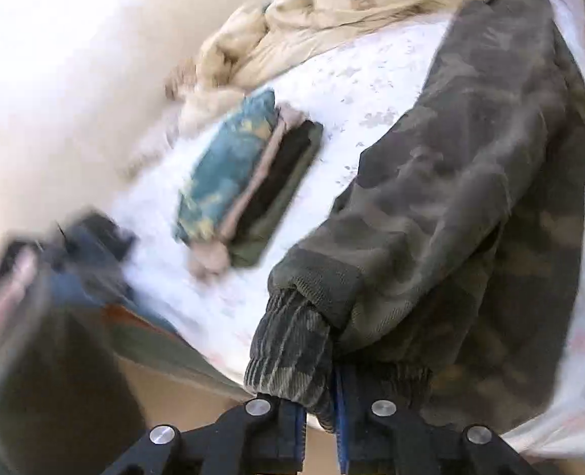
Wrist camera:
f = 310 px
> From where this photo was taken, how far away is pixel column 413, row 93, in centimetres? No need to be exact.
around 48 cm
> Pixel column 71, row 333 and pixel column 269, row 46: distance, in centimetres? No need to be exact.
around 107 cm
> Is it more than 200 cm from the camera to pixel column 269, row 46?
no
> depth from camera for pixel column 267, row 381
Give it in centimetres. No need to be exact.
around 9 cm
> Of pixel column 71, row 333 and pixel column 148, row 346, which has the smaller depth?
pixel column 71, row 333
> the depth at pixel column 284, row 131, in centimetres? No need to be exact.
around 55 cm
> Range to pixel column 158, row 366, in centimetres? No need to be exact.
around 42 cm
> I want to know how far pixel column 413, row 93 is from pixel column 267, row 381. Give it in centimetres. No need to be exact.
around 54 cm
